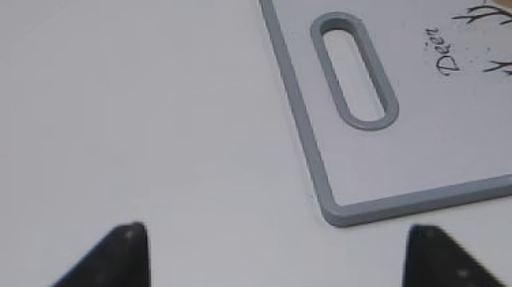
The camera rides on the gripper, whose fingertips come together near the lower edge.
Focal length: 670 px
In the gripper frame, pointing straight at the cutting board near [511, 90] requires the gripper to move down.
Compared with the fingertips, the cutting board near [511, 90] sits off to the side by 15.9 centimetres right.
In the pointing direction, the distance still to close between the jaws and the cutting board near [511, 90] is 31.2 centimetres.
